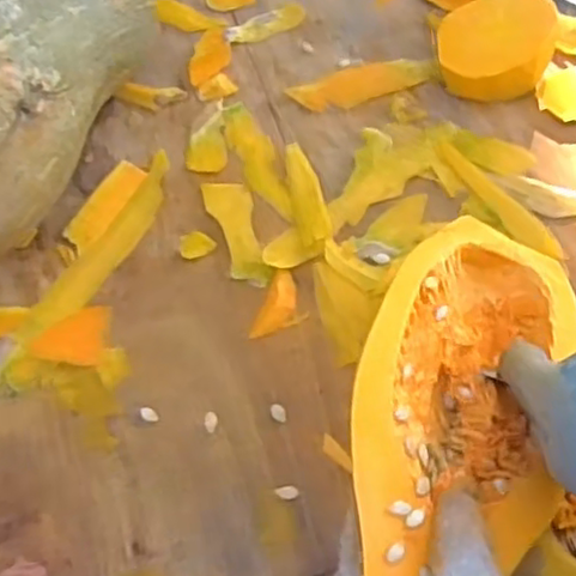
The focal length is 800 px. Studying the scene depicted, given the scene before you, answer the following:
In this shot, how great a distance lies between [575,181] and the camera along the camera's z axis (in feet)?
1.764

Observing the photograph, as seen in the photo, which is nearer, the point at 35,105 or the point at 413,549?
the point at 413,549

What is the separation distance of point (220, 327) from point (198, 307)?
0.021m

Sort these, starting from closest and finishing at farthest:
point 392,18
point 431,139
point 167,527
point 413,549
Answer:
1. point 413,549
2. point 167,527
3. point 431,139
4. point 392,18

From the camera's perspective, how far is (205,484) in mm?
465

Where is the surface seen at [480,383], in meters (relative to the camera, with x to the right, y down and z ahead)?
(0.102, 0.050, 0.415)

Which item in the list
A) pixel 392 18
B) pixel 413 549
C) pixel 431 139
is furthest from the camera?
pixel 392 18

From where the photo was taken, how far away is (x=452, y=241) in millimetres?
450

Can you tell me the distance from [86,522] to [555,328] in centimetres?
28.9

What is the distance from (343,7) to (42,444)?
40.3 cm

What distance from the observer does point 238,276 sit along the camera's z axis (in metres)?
0.533

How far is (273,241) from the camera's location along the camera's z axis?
0.532 m

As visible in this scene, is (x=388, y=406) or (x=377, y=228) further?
(x=377, y=228)

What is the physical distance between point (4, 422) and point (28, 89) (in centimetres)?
19.7

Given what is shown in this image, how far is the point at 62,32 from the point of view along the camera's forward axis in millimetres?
511

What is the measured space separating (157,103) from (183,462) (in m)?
0.274

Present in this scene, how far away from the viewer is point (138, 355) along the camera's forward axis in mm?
509

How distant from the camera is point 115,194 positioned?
568 millimetres

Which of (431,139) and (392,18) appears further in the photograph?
(392,18)

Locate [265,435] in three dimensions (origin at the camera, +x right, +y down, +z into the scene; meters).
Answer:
(-0.012, 0.087, 0.476)

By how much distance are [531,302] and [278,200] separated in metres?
0.190

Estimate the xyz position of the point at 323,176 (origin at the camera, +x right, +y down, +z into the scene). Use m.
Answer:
(0.026, -0.079, 0.566)

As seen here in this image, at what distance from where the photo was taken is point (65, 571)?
450 millimetres
